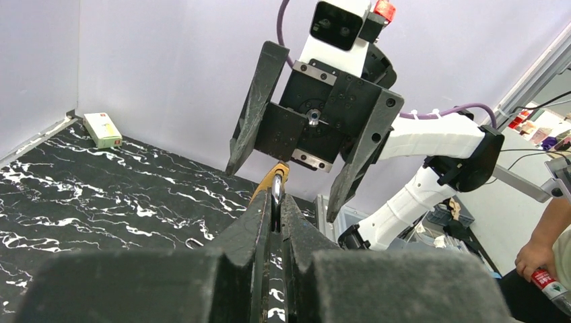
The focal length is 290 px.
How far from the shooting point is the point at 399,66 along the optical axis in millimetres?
698

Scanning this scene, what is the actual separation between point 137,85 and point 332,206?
72.7 centimetres

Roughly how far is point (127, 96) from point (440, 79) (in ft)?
2.665

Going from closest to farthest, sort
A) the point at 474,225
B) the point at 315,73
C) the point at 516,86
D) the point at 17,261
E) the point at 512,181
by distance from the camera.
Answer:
the point at 315,73
the point at 17,261
the point at 516,86
the point at 512,181
the point at 474,225

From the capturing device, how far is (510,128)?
283.7 centimetres

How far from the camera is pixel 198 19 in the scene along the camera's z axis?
669mm

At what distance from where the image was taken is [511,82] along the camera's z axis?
27.65 inches

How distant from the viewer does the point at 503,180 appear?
78.6cm

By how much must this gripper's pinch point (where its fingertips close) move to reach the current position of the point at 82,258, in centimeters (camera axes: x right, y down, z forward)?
(-2.1, -0.7, -11.6)

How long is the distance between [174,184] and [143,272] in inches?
29.30

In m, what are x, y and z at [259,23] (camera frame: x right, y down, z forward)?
(-0.047, -0.322, 0.664)

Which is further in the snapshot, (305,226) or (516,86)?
(516,86)

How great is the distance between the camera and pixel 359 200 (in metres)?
0.934

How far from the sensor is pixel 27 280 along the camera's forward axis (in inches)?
17.60

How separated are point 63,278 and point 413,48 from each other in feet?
2.558

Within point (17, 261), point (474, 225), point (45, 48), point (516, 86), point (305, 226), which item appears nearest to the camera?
point (305, 226)

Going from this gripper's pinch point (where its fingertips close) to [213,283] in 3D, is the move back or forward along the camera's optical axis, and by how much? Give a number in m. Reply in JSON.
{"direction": "back", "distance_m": 0.116}

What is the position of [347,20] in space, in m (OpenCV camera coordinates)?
(0.055, -0.118, 0.237)

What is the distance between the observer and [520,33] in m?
0.646

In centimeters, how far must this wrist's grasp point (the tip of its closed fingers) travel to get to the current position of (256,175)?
72.5

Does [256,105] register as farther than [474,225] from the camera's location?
No

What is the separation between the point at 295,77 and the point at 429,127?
0.829ft

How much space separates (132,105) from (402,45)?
71.3 centimetres

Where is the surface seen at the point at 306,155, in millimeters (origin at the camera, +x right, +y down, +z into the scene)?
(26, -8, 289)

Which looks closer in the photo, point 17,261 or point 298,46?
point 17,261

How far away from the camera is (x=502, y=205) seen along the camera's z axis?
2537mm

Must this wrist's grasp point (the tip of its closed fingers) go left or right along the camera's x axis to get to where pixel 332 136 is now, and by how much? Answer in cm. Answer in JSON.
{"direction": "right", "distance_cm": 5.2}
